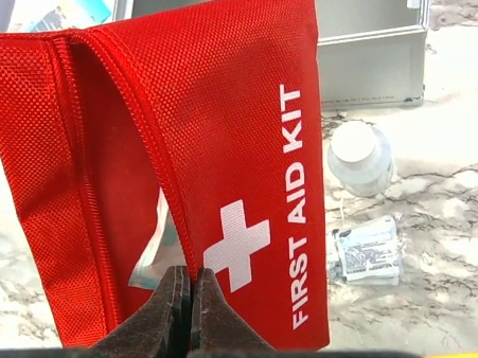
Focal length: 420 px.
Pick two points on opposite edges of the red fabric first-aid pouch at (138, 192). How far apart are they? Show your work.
Real span ≈ 12.4 cm
Edge pixels: (17, 213), (322, 161)
Span in the image = sqrt((322 - 17)^2 + (213 - 161)^2) = 309 px
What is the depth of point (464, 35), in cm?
35.0
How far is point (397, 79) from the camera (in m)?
0.319
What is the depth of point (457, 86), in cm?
34.7
